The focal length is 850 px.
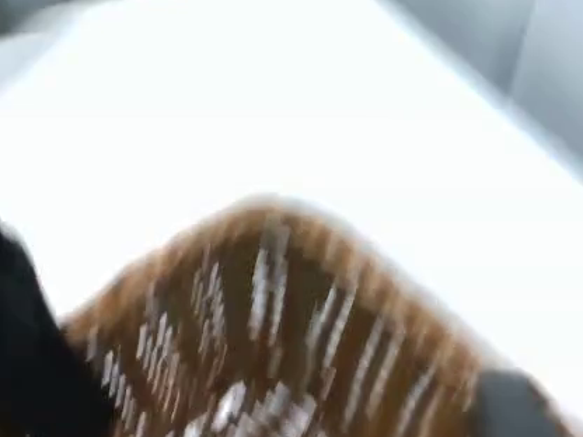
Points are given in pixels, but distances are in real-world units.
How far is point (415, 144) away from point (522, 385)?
53.5cm

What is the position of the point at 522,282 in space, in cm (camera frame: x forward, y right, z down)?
(54.8, 14.8, 4.1)

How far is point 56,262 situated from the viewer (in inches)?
21.07

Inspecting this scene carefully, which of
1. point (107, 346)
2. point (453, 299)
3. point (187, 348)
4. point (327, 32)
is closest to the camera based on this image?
point (107, 346)

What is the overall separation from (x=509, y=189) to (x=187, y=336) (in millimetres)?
328

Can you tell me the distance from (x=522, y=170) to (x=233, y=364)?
309mm

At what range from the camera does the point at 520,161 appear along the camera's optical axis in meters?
0.629

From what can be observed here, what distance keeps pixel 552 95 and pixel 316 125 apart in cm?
19.4

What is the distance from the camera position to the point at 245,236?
0.344m

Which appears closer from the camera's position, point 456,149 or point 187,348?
point 187,348

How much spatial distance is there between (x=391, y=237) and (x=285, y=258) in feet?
0.726

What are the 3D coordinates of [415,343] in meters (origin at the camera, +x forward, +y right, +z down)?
(0.320, 0.046, 0.047)

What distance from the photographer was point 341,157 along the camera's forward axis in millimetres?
622

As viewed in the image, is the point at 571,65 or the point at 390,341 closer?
the point at 390,341

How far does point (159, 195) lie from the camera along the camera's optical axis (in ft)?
1.911

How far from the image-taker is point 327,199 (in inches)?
23.21

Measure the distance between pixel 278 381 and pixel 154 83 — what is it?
329mm

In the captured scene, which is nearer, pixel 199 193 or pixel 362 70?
pixel 199 193

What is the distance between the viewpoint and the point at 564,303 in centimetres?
53.8

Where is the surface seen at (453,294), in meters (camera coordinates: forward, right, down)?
(0.537, 0.102, 0.048)

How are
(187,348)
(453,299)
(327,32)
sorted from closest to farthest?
(187,348) → (453,299) → (327,32)

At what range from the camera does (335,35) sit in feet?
2.408

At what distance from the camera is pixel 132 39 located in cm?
71.5
